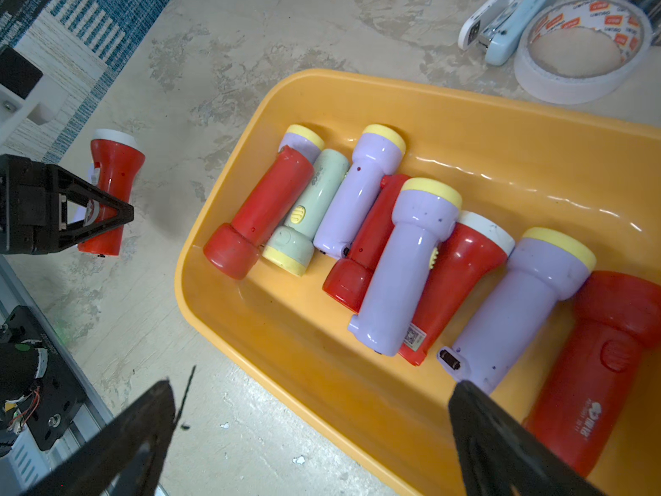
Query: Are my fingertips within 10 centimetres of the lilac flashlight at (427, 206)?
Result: no
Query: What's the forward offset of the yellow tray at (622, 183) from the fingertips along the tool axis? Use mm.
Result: 139 millimetres
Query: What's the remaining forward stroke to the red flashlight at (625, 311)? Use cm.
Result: 7.9 centimetres
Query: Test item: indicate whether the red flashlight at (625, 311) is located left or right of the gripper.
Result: right
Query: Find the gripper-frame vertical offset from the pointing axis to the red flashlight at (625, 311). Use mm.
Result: down by 29 millimetres
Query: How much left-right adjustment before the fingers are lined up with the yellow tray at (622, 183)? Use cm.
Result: right by 22.0 centimetres
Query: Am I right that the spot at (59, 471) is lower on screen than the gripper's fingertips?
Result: yes
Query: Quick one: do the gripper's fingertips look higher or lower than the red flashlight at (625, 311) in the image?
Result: lower
